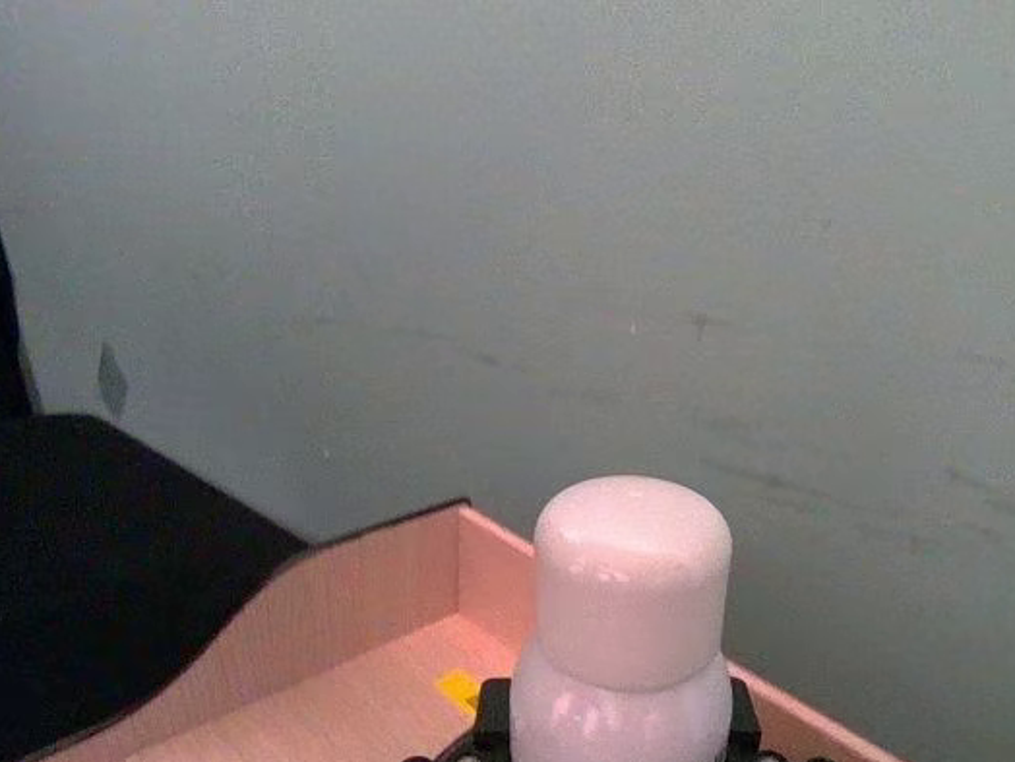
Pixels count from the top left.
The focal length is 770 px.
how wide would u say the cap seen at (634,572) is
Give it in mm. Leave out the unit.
31
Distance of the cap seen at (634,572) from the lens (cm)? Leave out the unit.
11.6
